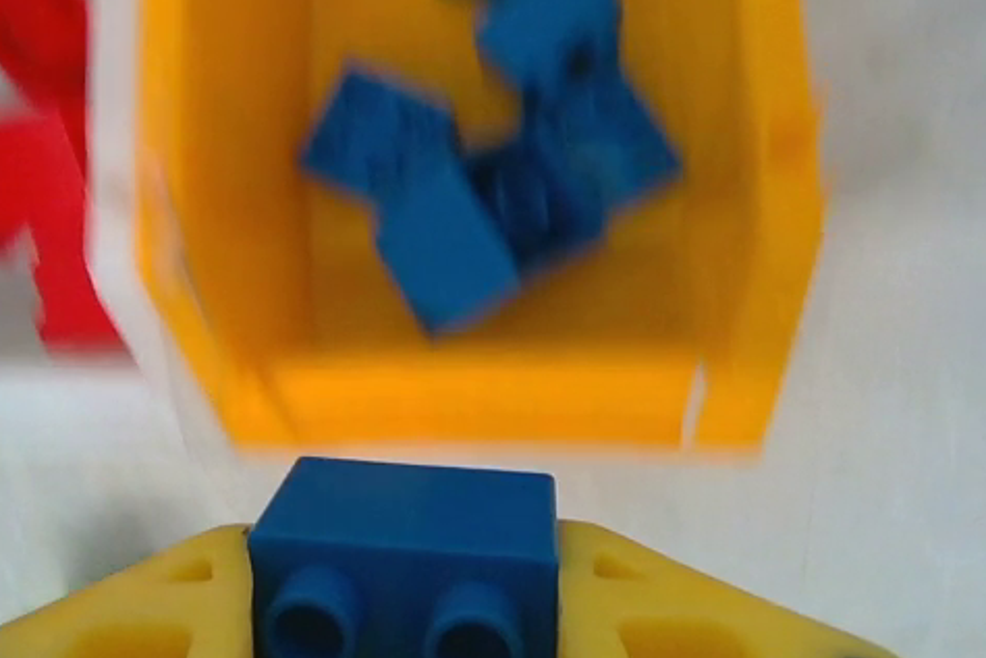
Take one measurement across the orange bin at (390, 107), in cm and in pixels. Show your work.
Real size ≈ 12.1 cm
Opposite edges: (140, 107), (812, 107)
Size in pixels = 812 - 140 = 672 px
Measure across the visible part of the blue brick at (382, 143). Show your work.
Real size ≈ 3.0 cm
Opposite edges: (355, 193), (412, 89)
Size in pixels = √((412 - 355)² + (193 - 89)²) = 119 px
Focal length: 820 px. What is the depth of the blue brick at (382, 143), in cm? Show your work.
Distance from the camera = focal length × real size / size in pixels = 820 × 3.0 / 119 = 20.7 cm
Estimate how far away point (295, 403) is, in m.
0.18
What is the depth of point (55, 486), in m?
0.24
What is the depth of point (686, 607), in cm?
7.1
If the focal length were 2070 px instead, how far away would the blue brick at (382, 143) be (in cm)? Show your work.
Distance from the camera = focal length × real size / size in pixels = 2070 × 3.0 / 119 = 52.2 cm
